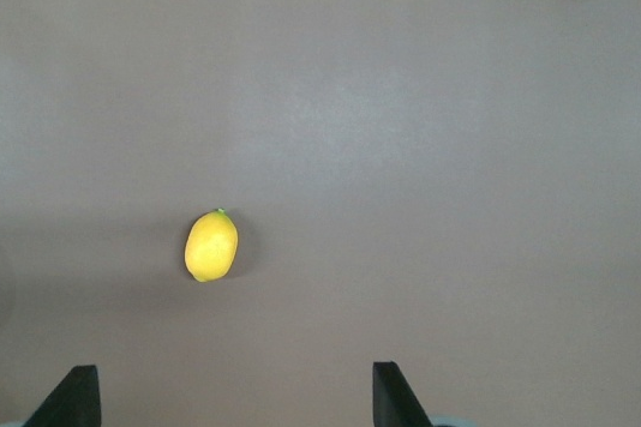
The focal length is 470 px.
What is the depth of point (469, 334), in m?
0.63
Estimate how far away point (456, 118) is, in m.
0.61
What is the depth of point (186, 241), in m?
0.61
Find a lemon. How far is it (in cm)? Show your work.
Location: (213, 240)
Edges: (211, 212), (211, 280)
Span in the image = 280 - 212 = 68 px
Real span ~ 8.2 cm
Distance from the camera = focal length * real span / span in the image = 470 * 8.2 / 68 = 56.7 cm
